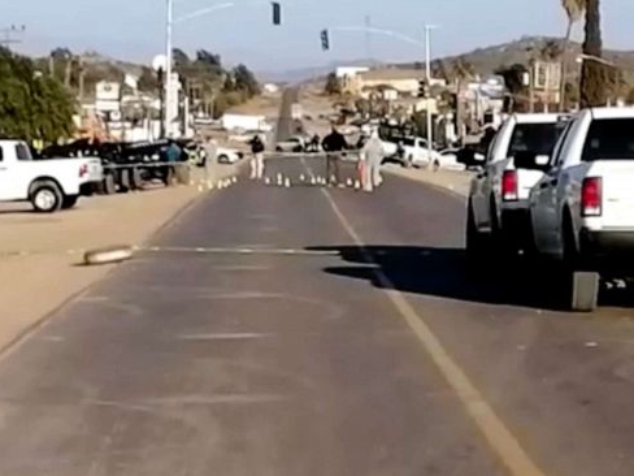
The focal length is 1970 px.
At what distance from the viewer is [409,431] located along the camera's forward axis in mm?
12335

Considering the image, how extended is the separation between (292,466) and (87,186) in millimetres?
41378

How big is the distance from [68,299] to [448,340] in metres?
6.51

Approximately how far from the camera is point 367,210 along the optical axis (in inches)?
1838

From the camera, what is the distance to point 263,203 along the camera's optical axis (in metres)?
51.9

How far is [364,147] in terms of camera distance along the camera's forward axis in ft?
209

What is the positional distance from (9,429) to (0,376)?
294 cm

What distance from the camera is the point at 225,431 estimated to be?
12.5 m

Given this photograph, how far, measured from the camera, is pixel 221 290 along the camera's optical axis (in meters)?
23.8

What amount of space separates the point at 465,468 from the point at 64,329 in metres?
9.06

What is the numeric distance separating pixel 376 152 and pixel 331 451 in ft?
166

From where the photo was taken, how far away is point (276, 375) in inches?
604

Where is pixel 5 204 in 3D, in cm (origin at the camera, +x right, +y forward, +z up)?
(-846, 5372, 90)

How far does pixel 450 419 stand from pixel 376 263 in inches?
616

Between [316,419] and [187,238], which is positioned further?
[187,238]

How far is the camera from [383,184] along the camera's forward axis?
66454 millimetres

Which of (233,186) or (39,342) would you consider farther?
(233,186)

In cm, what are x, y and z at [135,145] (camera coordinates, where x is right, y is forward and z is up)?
(-694, 7553, 356)

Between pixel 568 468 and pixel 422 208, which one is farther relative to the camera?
pixel 422 208

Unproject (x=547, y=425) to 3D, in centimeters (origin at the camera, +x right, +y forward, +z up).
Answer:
(147, 1260, -120)

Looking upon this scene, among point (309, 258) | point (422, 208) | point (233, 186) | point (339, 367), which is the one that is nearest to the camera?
point (339, 367)

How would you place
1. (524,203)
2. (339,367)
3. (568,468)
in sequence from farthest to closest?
(524,203) > (339,367) > (568,468)

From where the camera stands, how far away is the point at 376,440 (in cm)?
1199
